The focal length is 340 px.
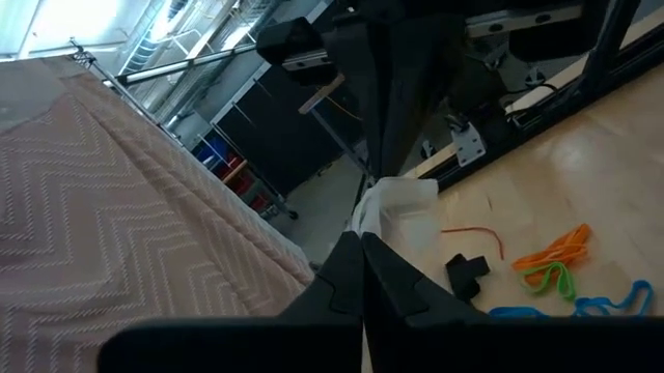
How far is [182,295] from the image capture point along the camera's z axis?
1051 millimetres

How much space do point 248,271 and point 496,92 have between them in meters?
1.06

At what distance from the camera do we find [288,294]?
1333mm

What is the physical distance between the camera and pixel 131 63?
14.034 ft

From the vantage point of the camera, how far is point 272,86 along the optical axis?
4.76 meters

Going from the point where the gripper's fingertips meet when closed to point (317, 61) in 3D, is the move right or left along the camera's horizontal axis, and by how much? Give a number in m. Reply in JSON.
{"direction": "left", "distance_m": 0.021}

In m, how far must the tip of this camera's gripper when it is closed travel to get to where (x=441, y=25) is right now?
0.12

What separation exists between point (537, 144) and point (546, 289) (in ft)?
0.91

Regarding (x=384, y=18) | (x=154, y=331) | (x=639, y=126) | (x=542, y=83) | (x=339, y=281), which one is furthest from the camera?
(x=542, y=83)

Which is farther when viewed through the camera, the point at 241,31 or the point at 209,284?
the point at 241,31

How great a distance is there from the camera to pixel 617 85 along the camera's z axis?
47.8 cm

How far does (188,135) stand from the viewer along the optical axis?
539.7cm

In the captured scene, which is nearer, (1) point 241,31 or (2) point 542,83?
(2) point 542,83

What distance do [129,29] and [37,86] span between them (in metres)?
3.73

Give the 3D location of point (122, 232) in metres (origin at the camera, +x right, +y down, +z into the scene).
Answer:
(-0.651, 0.133, 1.027)

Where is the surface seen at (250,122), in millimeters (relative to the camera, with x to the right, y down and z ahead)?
(-1260, -1007, 5061)

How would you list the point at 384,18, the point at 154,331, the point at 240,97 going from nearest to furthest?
the point at 154,331, the point at 384,18, the point at 240,97

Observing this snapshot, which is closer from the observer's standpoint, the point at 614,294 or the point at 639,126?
the point at 614,294

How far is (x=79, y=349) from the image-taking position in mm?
796

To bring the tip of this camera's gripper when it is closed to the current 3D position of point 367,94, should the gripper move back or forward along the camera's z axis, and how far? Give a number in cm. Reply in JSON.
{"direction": "forward", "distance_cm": 7.0}

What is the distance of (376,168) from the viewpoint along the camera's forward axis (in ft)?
0.57

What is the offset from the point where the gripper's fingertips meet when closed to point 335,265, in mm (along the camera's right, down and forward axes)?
(-10, -1, -30)

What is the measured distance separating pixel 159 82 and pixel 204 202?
4.35m

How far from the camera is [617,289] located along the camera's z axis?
27.7cm

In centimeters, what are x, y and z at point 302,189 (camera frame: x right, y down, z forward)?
(-49.6, -0.7, 527.4)

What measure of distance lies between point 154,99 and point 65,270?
4819 mm

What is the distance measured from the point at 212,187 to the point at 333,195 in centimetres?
254.2
